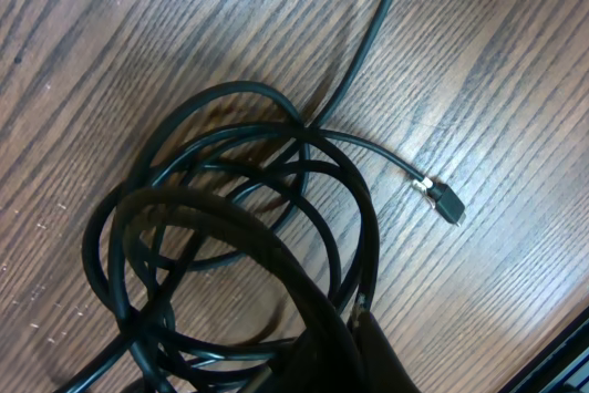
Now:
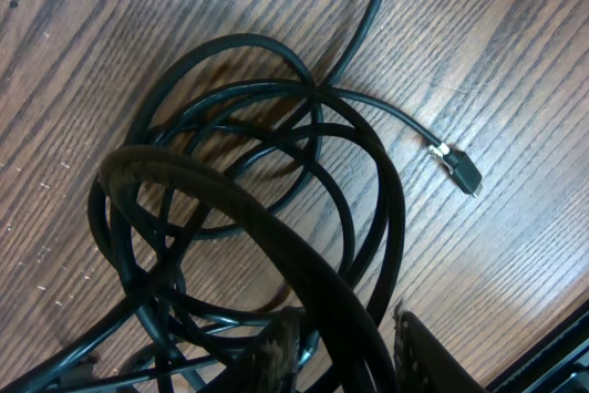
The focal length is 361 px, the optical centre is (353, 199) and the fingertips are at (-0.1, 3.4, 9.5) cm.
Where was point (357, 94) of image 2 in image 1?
[340, 134]
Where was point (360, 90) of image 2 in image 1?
[344, 129]
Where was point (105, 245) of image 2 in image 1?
[98, 284]
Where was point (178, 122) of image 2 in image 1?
[172, 162]
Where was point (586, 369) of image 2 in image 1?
[575, 389]
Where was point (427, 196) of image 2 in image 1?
[413, 225]
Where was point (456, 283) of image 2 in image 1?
[444, 308]
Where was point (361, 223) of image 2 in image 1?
[349, 252]
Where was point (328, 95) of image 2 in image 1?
[314, 135]
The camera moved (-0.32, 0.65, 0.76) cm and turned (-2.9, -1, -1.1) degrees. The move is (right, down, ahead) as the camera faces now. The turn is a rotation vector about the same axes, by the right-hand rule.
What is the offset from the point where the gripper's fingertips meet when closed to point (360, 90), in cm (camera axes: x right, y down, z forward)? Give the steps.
Match in image 1: (344, 129)
Lens distortion: small
With the camera's turn undone = (344, 129) rotated by (2.9, 1, 1.1) degrees = (352, 110)
Parallax in y = 110 - 90 = 20 px
Pixels from centre = 110 - 199 = -89 px
Depth = (focal length × move down - pixels from centre × move ahead) / parallax = (361 × 0.65 - (-89) × 0.76) / 20 = (234.65 - (-67.64)) / 20 = 302.29 / 20 = 15.1 cm
Right of the camera = (x - centre x) × depth / focal length = (360 - 353) × 15.1 / 361 = 0.3 cm
Down from the camera = (y - centre y) × depth / focal length = (90 - 199) × 15.1 / 361 = -4.6 cm
From the fingertips = (right, down, depth) - fingertips = (0.3, -4.6, 15.1) - (-0.1, 3.4, 9.5) = (0.4, -8.0, 5.6) cm
If I closed now, would that point be between the fingertips? no
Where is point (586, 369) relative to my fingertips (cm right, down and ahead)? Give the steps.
Match in image 1: (575, 389)
Lens distortion: small
With the camera's turn undone = (575, 389) rotated by (2.9, 1, 1.1) degrees = (575, 372)
Parallax in x = 575 - 586 = -11 px
Pixels from centre = 575 - 353 = 222 px
Depth = (focal length × move right - pixels from centre × move ahead) / parallax = (361 × (-0.32) - 222 × 0.76) / (-11) = (-115.52 - 168.72) / (-11) = -284.24 / (-11) = 25.8 cm
Right of the camera ≈ 16.9 cm
Down from the camera ≈ 12.3 cm
From the fingertips = (right, down, depth) - fingertips = (16.9, 12.3, 25.8) - (-0.1, 3.4, 9.5) = (17.0, 8.9, 16.3) cm
If I closed now, would that point be between the fingertips? no
